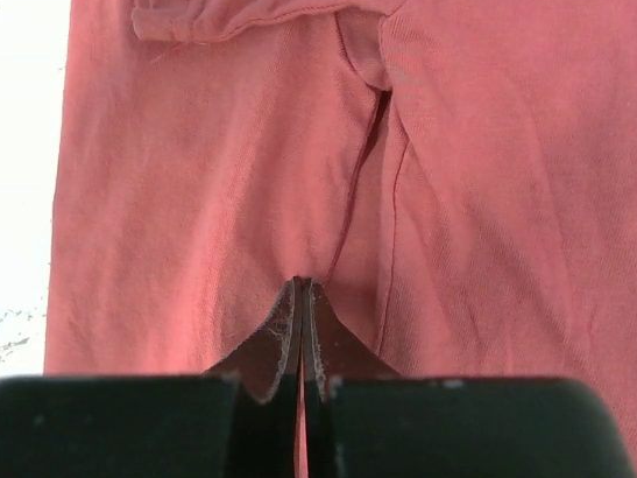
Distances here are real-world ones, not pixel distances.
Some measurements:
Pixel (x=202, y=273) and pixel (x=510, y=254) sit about 97mm from each other.
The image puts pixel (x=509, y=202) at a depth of 131mm.
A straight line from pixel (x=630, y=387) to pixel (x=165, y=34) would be 179mm long.
